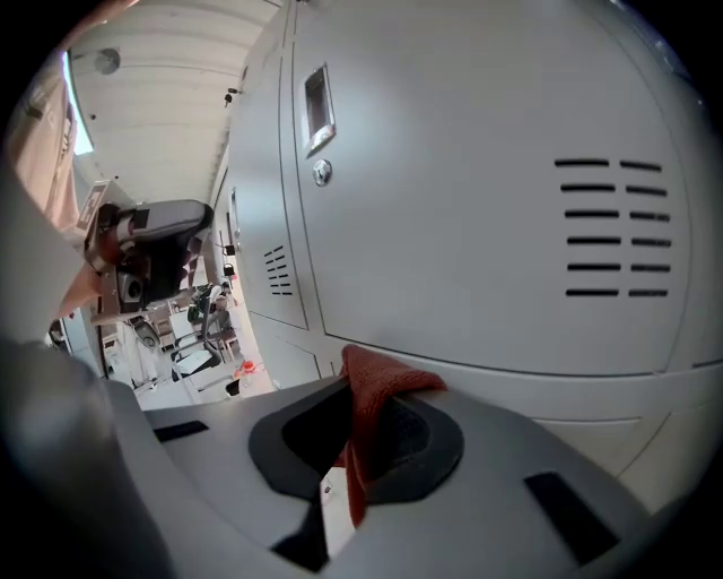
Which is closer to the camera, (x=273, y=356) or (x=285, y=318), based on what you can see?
(x=285, y=318)

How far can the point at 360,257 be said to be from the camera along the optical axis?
0.118 meters

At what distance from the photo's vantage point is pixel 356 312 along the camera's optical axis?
13.5 centimetres

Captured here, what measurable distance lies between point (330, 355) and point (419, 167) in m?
0.179

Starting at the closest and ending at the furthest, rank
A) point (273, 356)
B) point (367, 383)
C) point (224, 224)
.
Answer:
1. point (367, 383)
2. point (273, 356)
3. point (224, 224)

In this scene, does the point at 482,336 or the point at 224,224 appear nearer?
the point at 482,336

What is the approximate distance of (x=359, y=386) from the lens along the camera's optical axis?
0.091 m

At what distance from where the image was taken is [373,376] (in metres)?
0.092

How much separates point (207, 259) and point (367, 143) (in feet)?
15.626

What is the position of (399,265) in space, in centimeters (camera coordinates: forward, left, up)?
(10.1, -2.2, 1.5)

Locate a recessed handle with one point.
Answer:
[319, 106]

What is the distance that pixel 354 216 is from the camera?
4.47 inches

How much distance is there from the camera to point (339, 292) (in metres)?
0.141

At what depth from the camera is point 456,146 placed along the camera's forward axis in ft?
0.208

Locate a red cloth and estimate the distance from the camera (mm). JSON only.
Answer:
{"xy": [379, 385], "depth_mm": 81}

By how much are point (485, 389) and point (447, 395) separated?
3.8cm

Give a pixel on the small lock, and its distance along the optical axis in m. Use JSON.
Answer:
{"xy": [323, 172], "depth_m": 0.121}

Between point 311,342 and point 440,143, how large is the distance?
21.2cm

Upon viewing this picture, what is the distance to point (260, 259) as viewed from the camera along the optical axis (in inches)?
9.43

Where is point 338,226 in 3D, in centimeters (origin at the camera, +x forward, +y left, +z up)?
(12.5, 1.9, 4.9)
